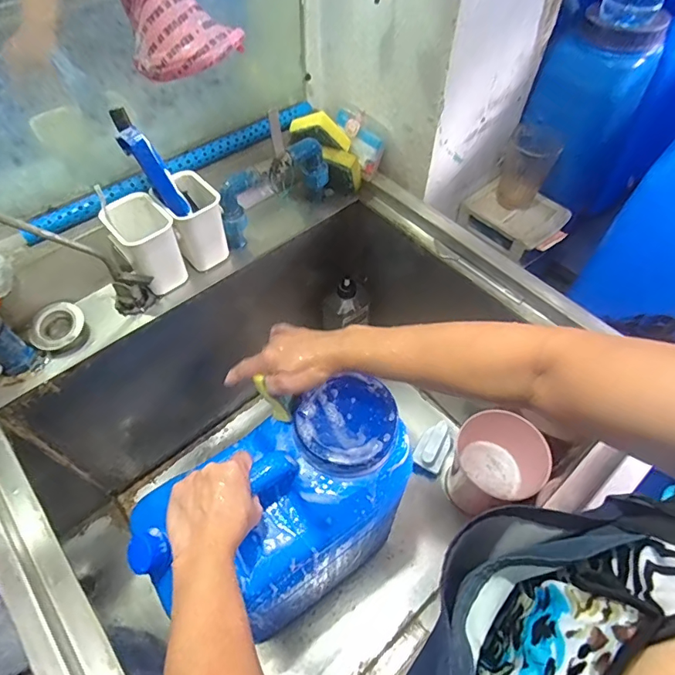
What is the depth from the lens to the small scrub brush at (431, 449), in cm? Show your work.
Opposite edges: (447, 421), (420, 475)
Real span parallel to the image plane ~ 11.8 cm
Apparent span = sqrt((447 - 420)**2 + (475 - 421)**2) = 60 px
Focal length ~ 460 px
Distance from the camera = focal length * real span / apparent span = 460 * 11.8 / 60 = 90.5 cm
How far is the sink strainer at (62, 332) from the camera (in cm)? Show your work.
Opposite edges: (28, 330), (89, 331)
Real span parallel to the image plane ~ 8.4 cm
Apparent span = sqrt((89 - 28)**2 + (331 - 330)**2) = 61 px
Distance from the camera = focal length * real span / apparent span = 460 * 8.4 / 61 = 63.3 cm
